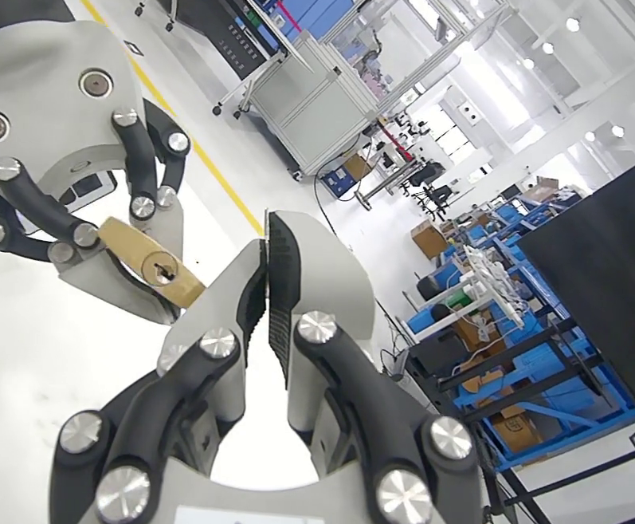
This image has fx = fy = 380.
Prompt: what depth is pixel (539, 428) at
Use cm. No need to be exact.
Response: It's roughly 289cm from the lens.

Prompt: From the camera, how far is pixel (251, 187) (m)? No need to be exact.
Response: About 2.64m.

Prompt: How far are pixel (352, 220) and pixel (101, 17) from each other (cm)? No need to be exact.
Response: Around 288cm.

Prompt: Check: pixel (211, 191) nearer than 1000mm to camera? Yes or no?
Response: No.

